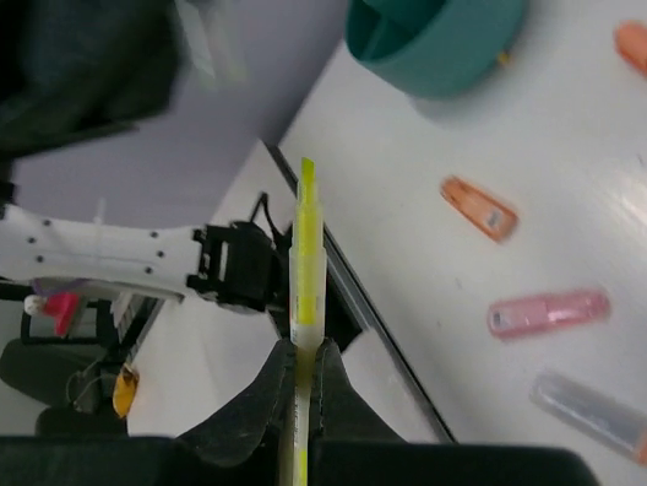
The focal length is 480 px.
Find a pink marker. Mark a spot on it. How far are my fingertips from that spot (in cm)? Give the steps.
Where the fingertips would meet: at (307, 353), depth ≈ 14.9 cm
Pink marker: at (538, 313), depth ≈ 34.9 cm
Ahead = object depth − fingertip depth = 34.9 − 14.9 = 20.0 cm
Right of the fingertips ≈ 16.0 cm
Down from the fingertips ≈ -0.3 cm
Straight-line distance = √(ahead² + right² + down²) = √(20.0² + 16.0² + (-0.3)²) = 25.6 cm
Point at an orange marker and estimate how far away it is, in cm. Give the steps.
Pixel: (494, 217)
Edges: (469, 219), (486, 193)
Apparent size = √((486 − 469)² + (219 − 193)²) = 31 px
Actual size ≈ 2.5 cm
Distance = focal length × actual size ÷ apparent size = 480 × 2.5 ÷ 31 = 38.7 cm
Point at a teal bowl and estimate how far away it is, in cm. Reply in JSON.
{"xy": [431, 48], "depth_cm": 38.8}
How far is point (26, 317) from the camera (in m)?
1.736
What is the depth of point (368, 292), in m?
0.506
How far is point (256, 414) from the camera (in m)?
0.088
